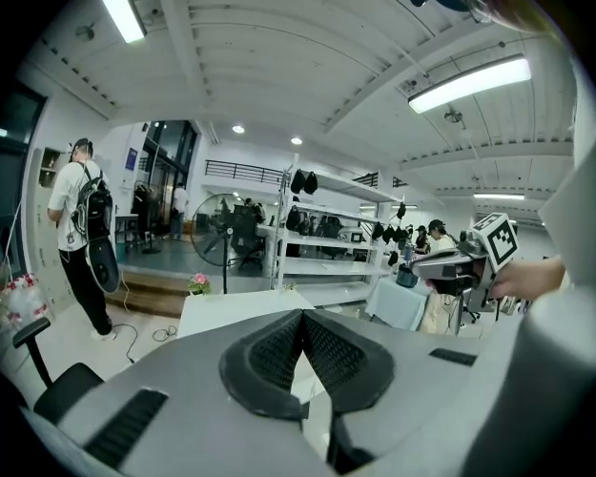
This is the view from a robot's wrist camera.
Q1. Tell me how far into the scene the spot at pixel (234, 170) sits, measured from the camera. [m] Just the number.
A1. 5.404

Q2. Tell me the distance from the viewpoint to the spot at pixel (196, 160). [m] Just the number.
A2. 4.443

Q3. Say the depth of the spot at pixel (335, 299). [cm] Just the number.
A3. 203.3

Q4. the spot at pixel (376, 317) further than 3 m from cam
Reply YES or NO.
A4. NO

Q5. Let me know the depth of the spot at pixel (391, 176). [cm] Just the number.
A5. 266.6

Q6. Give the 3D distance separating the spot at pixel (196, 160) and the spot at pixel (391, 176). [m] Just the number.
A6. 6.325

